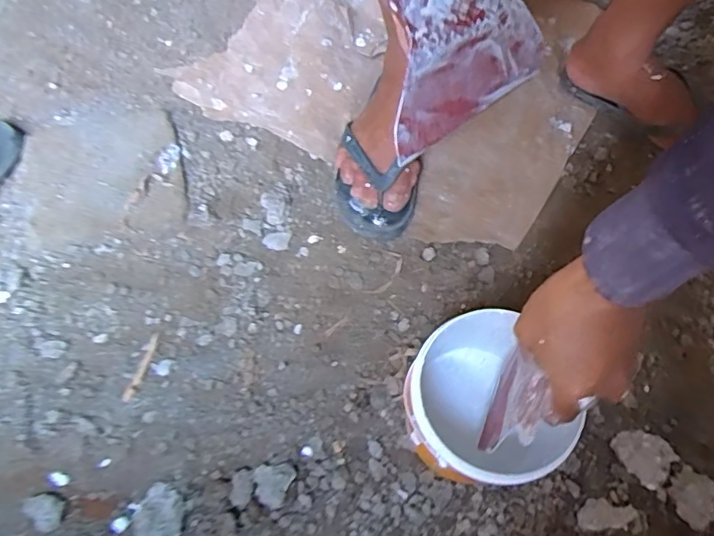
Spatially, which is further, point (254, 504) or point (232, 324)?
point (232, 324)

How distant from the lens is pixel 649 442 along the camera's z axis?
2.015 ft

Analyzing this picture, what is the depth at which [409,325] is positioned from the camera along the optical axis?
660 mm

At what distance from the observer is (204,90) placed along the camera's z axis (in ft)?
2.530

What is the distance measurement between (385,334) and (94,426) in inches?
13.59

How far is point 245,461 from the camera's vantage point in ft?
1.920

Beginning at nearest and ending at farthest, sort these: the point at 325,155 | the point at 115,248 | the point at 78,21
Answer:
the point at 115,248
the point at 325,155
the point at 78,21

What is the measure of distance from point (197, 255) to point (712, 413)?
660 millimetres

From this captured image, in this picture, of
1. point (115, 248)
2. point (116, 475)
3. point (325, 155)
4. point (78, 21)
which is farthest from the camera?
point (78, 21)

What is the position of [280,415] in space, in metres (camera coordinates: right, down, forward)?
(-0.088, 0.168, 0.605)

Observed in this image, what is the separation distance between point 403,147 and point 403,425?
13.51 inches

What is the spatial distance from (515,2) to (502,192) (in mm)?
351

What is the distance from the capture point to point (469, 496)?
1.912 feet

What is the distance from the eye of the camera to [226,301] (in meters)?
0.655

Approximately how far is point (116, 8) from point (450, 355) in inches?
28.64

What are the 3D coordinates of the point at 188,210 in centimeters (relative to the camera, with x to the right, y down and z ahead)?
(-21.7, -7.5, 68.6)

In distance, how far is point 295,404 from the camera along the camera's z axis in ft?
2.006

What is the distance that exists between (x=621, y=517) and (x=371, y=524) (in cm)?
26.3

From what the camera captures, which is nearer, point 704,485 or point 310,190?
point 704,485

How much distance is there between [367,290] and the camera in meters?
0.674

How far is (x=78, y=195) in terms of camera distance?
26.52 inches

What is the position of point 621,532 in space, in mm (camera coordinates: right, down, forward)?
(284, 284, 574)

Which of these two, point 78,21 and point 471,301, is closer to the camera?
point 471,301
